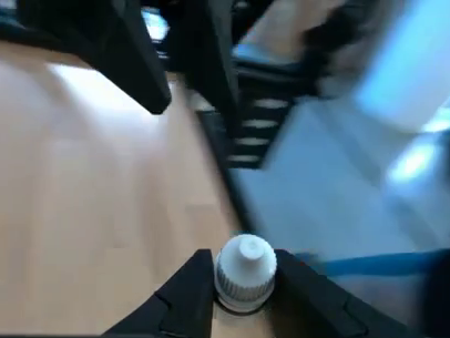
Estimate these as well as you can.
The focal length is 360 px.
Distance of the white cap from the gripper fingertips? Use centimetres. Answer in a sentence. Answer: I estimate 2.3 cm.
